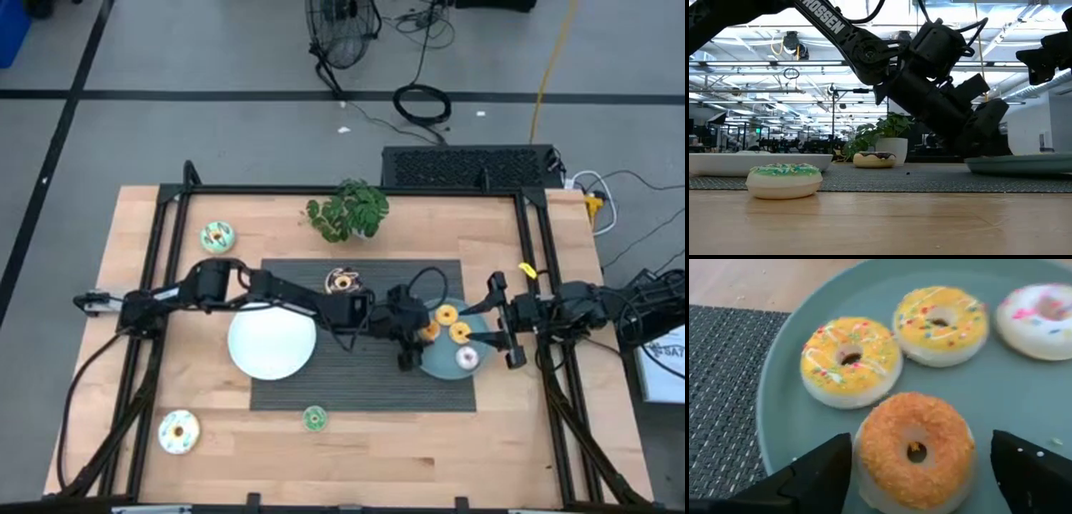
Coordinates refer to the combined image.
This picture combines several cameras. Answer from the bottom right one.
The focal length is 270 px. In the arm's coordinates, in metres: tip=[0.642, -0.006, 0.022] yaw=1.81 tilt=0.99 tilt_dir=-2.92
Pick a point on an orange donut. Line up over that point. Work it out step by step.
Orange donut: pixel (915, 450)
Going straight down, the gripper lands at: (919, 438)
Offset right in the image ~ -0.002 m
Offset up in the image ~ -0.008 m
Image right, in the arm's axes = (cos(yaw), sin(yaw)) = (cos(1.81), sin(1.81)) = (-0.237, 0.972)
Image up, in the arm's axes = (-sin(yaw), cos(yaw)) = (-0.972, -0.237)
Move = offset right * image right + offset up * image up = -0.002 * (-0.237, 0.972) + (-0.008) * (-0.972, -0.237) = (0.008, 0.000) m
Goal = tip + move = (0.642, -0.006) + (0.008, 0.000) = (0.650, -0.006) m
Length of the move = sqrt(0.008**2 + 0.000**2) = 0.008 m
Lined up to begin with (within 0.02 m)? 0.008 < 0.02, so yes
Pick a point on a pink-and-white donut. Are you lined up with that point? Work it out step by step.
Pink-and-white donut: pixel (1048, 320)
Going straight down, the gripper lands at: (919, 438)
Offset right in the image ~ 0.066 m
Offset up in the image ~ 0.057 m
Image right, in the arm's axes = (cos(yaw), sin(yaw)) = (cos(1.81), sin(1.81)) = (-0.237, 0.972)
Image up, in the arm's axes = (-sin(yaw), cos(yaw)) = (-0.972, -0.237)
Move = offset right * image right + offset up * image up = 0.066 * (-0.237, 0.972) + 0.057 * (-0.972, -0.237) = (-0.071, 0.051) m
Goal = tip + move = (0.642, -0.006) + (-0.071, 0.051) = (0.571, 0.045) m
Length of the move = sqrt((-0.071)**2 + 0.051**2) = 0.087 m
Lined up (within 0.02 m)? 0.087 >= 0.02, so no
